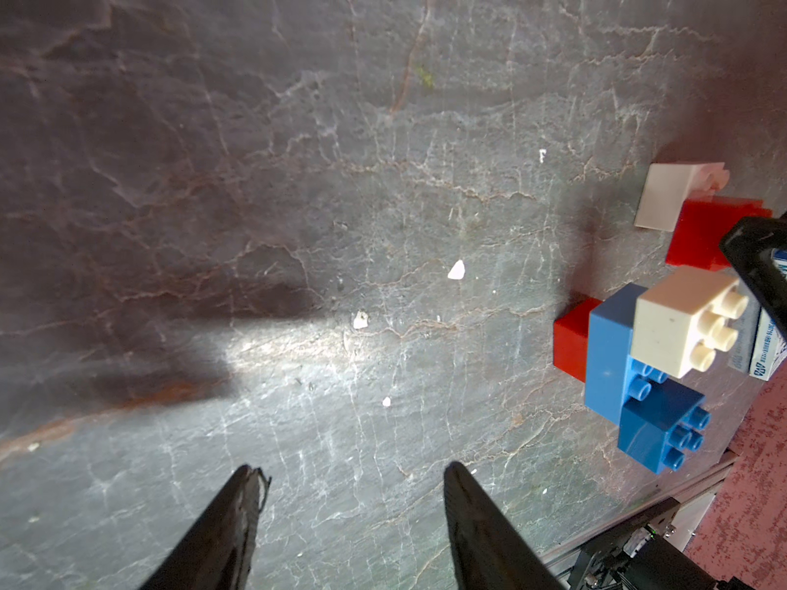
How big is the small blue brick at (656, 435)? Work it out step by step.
Actual span ≈ 4.3 cm
Endpoints: (642, 465), (682, 385)
Span in the image = √((682 − 642)² + (465 − 385)²) = 89 px
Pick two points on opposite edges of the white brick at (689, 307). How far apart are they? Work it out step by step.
Actual span ≈ 4.4 cm
Endpoints: (670, 375), (701, 269)
Span in the image = √((701 − 670)² + (375 − 269)²) = 110 px
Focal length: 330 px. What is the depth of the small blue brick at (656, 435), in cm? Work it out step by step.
Distance = focal length × actual span ÷ span in the image = 330 × 4.3 ÷ 89 = 15.9 cm
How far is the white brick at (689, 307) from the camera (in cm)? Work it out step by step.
Distance = focal length × actual span ÷ span in the image = 330 × 4.4 ÷ 110 = 13.2 cm
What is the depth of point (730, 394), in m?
0.397
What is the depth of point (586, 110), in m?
0.147
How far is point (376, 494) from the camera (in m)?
0.169
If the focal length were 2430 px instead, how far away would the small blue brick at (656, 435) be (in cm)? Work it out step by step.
Distance = focal length × actual span ÷ span in the image = 2430 × 4.3 ÷ 89 = 117.4 cm
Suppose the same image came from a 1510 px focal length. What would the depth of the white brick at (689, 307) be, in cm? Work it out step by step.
Distance = focal length × actual span ÷ span in the image = 1510 × 4.4 ÷ 110 = 60.4 cm
